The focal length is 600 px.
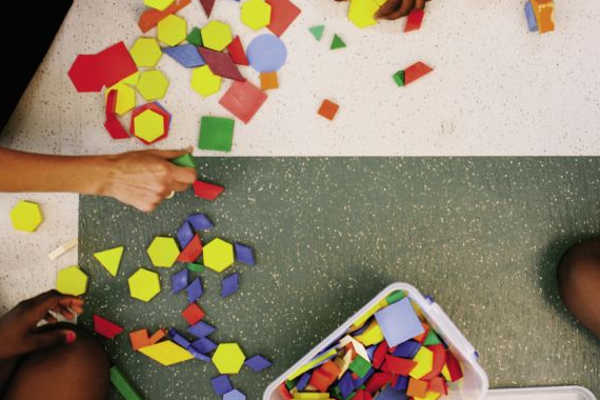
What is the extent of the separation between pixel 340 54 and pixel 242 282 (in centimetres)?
44

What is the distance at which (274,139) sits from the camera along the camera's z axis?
107cm

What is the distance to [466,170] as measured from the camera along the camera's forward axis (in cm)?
106

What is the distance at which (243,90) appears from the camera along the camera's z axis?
1.07 meters

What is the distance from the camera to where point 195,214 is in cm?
106

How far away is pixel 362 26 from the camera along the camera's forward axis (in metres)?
1.07

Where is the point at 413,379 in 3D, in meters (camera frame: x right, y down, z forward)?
(0.18, 0.28, 0.94)

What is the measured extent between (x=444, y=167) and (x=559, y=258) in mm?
264

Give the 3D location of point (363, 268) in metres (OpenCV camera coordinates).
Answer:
(0.11, 0.12, 1.06)

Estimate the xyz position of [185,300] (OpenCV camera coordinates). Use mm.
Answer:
(-195, 172, 1055)

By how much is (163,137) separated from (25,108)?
250mm

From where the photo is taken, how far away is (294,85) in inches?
42.3

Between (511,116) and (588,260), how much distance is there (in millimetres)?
290

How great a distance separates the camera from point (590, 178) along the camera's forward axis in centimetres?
106

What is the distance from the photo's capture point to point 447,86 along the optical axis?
107 cm

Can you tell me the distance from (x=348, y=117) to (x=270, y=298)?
35 centimetres

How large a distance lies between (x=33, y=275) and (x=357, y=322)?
56 cm

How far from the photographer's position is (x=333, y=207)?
106 cm
